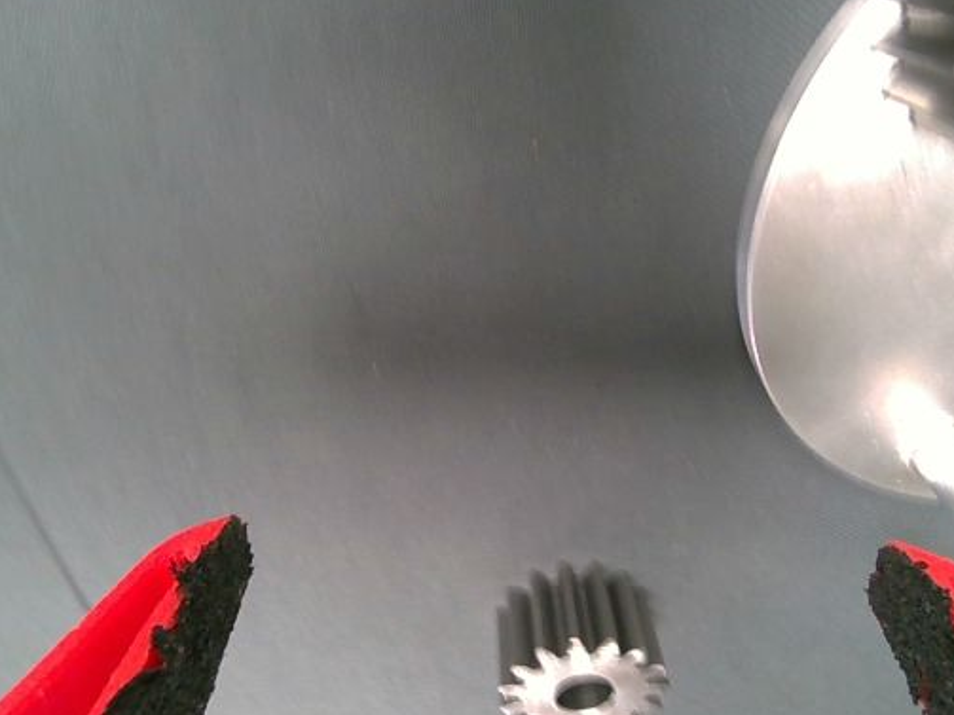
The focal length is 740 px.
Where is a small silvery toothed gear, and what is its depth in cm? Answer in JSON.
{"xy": [585, 676], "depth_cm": 17.8}
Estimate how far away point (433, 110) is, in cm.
12.8
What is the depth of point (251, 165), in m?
0.132
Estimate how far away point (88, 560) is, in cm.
18.3
